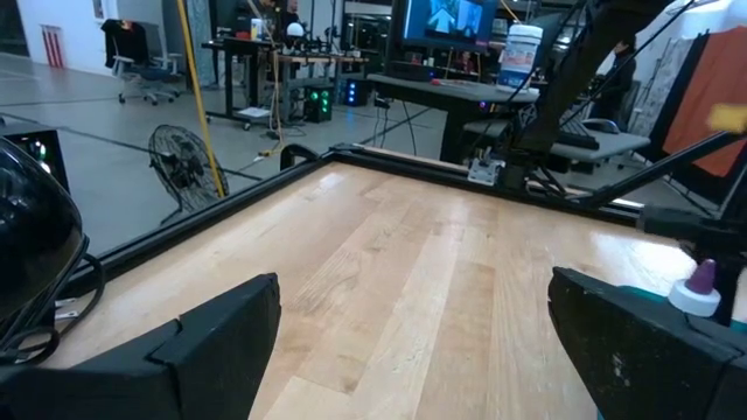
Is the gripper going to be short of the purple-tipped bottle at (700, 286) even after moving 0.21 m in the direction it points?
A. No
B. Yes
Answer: A
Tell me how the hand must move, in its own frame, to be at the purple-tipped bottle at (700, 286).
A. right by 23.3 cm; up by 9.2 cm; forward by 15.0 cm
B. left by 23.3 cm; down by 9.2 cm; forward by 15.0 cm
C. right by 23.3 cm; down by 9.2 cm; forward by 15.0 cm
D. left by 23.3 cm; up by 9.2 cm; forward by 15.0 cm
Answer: C
